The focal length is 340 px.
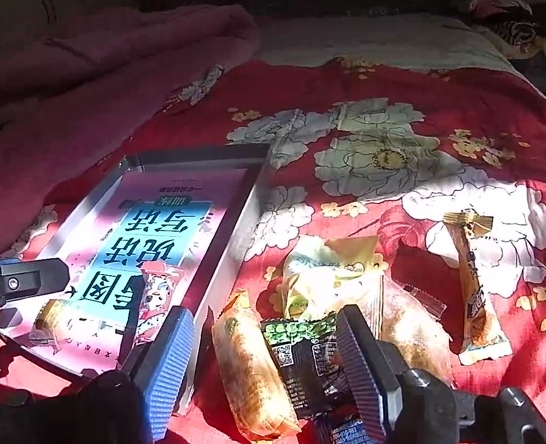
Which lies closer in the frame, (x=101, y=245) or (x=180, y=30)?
(x=101, y=245)

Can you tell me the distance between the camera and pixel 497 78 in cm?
50.0

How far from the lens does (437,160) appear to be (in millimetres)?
326

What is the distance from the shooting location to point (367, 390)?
79mm

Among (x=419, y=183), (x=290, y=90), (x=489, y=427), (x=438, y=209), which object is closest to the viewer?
(x=489, y=427)

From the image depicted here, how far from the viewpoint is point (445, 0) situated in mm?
1427

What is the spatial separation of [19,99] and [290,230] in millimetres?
857

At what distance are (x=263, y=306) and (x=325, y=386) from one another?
87 mm

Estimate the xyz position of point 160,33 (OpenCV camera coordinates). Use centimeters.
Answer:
(-31.0, -52.3, 79.8)

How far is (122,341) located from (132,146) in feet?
1.24

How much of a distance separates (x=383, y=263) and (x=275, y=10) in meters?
2.04

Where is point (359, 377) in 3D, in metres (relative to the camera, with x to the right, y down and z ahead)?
(0.025, 0.044, 0.087)

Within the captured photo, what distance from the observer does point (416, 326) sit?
16.0 cm

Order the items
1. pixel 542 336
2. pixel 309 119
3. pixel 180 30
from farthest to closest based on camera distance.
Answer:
pixel 180 30 > pixel 309 119 > pixel 542 336

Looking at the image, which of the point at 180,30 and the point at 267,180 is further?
the point at 180,30

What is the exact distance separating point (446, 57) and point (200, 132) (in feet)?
2.19

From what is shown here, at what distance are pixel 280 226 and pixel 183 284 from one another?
0.336 ft

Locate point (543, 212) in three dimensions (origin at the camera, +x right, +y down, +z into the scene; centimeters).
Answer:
(24.2, -0.9, 23.2)

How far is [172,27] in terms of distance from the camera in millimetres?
819

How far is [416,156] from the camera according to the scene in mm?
349

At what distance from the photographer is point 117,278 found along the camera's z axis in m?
0.30

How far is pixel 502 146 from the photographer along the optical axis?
1.126ft

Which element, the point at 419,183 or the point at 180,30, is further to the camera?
the point at 180,30
